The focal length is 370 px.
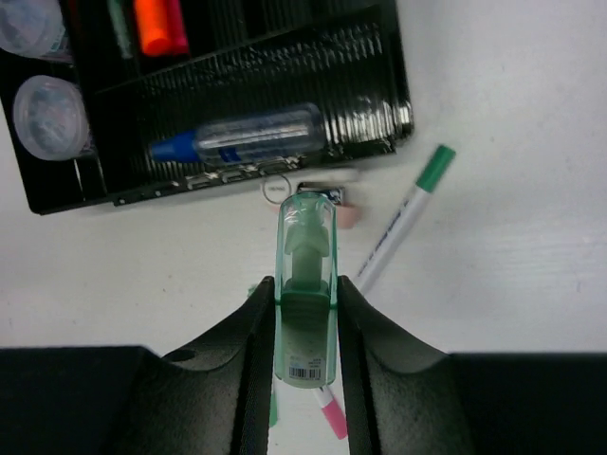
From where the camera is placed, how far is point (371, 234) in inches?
10.52

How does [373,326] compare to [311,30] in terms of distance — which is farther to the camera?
[311,30]

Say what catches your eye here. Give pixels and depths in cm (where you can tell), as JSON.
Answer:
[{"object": "green-capped pen", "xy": [406, 213], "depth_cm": 25.5}, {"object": "clear cap", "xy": [306, 242]}, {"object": "pink eraser", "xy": [348, 214], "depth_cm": 25.0}]

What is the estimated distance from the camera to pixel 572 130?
21.9cm

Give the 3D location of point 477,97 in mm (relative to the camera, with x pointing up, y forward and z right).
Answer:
(85, 231, 104)

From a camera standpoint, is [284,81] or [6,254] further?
[6,254]

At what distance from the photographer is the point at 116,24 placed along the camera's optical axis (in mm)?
283

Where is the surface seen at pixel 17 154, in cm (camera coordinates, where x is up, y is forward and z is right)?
(6.1, 28.5, -22.7)

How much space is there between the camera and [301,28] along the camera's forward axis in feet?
0.709

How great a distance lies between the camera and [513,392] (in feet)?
0.103

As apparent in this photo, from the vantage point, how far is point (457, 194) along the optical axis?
0.804 ft

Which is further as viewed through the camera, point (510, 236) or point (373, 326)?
point (510, 236)

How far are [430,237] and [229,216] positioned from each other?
0.154m

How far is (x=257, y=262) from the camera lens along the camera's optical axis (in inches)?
11.76

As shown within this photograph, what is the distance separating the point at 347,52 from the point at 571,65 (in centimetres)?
13.2

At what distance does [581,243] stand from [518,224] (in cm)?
3.8

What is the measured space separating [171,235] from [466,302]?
0.240 meters

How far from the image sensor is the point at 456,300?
0.846 ft
